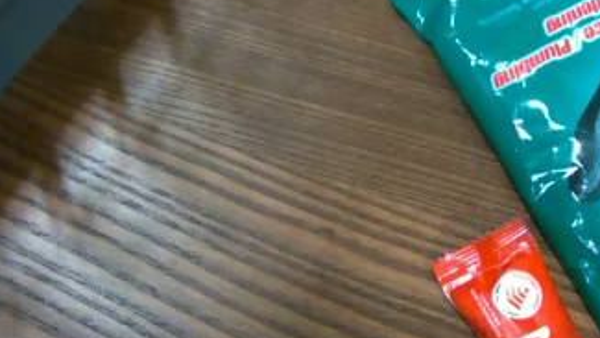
What is the distance between the camera and the spot at (x=412, y=126)? No need to be exact. Write numbers in words.
Answer: twenty-two centimetres
Which is the far one, the spot at (x=133, y=17) or the spot at (x=336, y=224)?
Answer: the spot at (x=133, y=17)
Distance of the spot at (x=480, y=80) from the lens? No need to be exact. Write numbers in words.
Answer: twenty-one centimetres
Give me the range from the camera to the spot at (x=414, y=58). No need to be exact. Write numbers in words.
Answer: twenty-four centimetres
